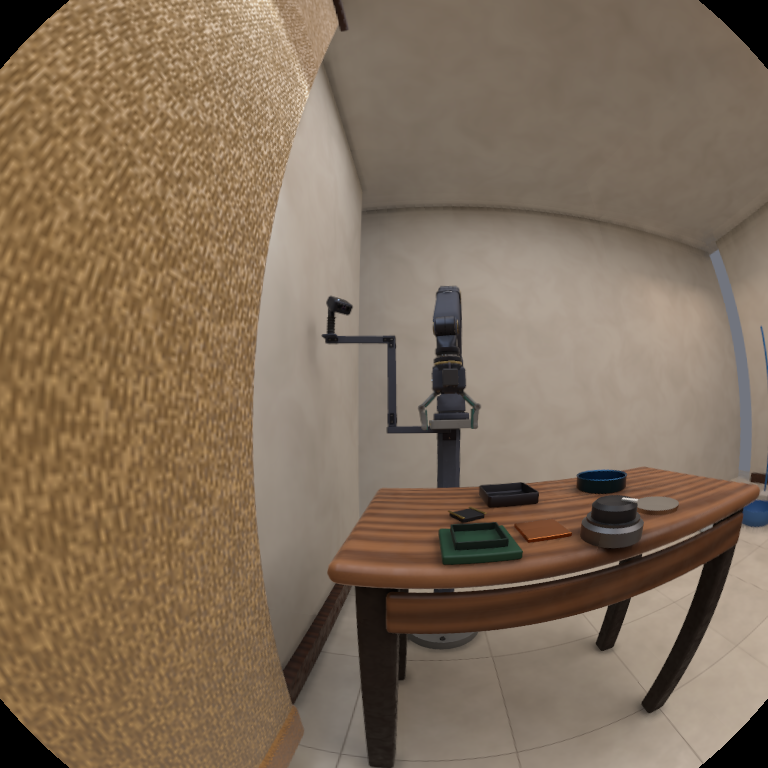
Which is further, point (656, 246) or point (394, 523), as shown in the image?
point (656, 246)

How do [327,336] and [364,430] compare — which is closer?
[327,336]

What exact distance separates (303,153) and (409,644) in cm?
214.4

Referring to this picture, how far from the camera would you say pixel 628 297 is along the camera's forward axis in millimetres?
2177

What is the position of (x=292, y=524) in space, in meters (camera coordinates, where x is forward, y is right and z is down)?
(0.927, -0.317, 0.487)

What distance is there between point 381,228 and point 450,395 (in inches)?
84.33

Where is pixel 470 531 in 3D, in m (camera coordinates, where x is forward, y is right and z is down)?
(0.455, 0.148, 0.252)

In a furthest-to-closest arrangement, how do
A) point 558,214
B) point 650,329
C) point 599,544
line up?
point 558,214 > point 650,329 > point 599,544

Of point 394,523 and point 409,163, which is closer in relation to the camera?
point 394,523

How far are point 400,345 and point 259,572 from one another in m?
2.132

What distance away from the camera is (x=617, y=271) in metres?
2.218

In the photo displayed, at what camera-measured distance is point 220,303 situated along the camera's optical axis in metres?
0.337

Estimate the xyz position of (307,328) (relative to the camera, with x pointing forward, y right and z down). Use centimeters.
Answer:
(115.4, -30.5, -22.1)

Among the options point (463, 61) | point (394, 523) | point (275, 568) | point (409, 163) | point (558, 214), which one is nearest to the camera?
point (394, 523)

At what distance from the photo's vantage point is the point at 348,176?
1.787 m

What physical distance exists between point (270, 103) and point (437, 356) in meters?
0.645

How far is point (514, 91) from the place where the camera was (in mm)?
1132

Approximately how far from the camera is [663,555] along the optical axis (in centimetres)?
29.8

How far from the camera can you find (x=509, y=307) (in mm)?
2321

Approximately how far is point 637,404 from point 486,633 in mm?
2370

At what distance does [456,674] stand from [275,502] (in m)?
0.947

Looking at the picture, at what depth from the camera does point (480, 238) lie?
7.958 feet

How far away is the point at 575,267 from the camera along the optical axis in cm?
228.2
